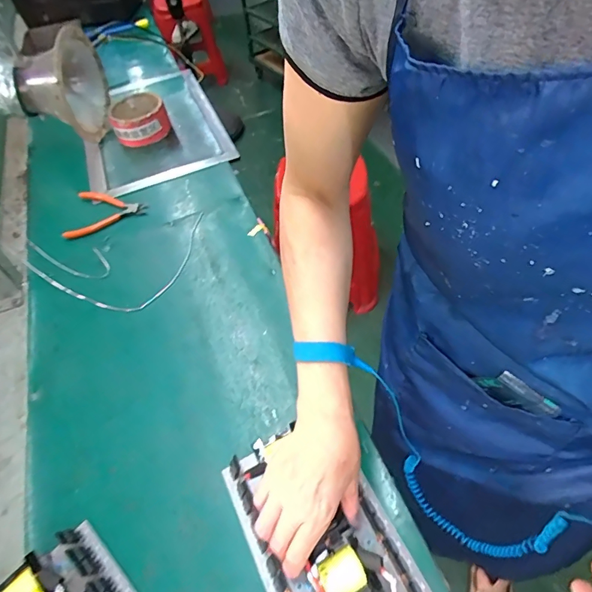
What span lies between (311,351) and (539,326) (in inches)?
7.77

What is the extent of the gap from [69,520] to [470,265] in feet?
1.655

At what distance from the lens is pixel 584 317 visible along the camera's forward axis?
0.249 m

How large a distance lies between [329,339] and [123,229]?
0.549 metres

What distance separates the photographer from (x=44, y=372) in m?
0.596

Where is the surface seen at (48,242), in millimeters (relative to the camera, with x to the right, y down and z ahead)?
(-433, -93, 761)

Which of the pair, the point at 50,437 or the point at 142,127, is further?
the point at 142,127

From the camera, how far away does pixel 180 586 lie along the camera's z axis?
0.450 m

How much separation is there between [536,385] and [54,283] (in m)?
0.695

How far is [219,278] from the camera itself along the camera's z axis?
69.1 cm

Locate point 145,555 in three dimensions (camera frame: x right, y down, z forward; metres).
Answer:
(-0.162, 0.279, 0.472)

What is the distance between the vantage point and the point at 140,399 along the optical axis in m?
0.573

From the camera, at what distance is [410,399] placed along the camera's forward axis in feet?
1.591

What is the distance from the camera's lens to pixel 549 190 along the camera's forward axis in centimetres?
18.2

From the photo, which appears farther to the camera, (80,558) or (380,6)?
(80,558)

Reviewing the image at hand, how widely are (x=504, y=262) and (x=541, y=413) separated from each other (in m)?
0.187

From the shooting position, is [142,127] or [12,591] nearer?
[12,591]

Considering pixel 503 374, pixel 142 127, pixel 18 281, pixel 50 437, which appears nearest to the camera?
pixel 503 374

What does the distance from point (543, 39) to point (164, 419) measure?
1.763ft

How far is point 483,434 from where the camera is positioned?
44.8 cm

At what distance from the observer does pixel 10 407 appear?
0.584 metres

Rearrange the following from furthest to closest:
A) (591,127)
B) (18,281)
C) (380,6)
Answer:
(18,281)
(380,6)
(591,127)

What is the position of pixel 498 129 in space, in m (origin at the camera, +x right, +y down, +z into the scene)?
(0.086, -0.071, 0.180)
